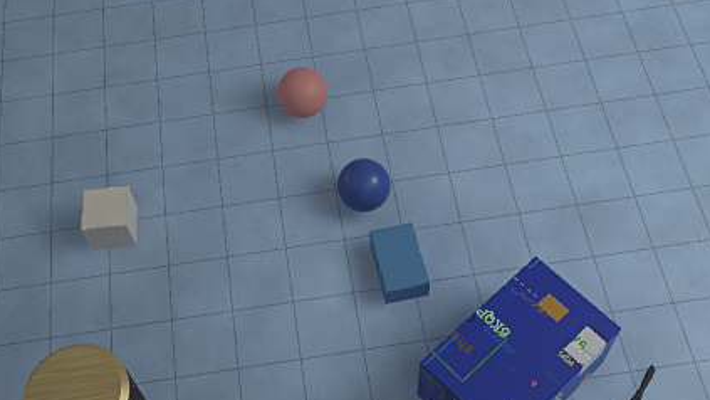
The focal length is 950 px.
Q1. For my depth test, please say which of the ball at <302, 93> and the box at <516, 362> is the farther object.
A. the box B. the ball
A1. B.

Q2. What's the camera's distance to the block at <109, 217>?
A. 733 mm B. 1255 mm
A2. A.

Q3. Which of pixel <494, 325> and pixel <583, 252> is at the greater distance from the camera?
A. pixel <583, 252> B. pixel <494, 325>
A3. A.

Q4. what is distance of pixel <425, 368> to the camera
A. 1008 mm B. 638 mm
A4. B.

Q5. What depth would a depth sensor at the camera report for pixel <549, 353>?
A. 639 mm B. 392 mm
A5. A.

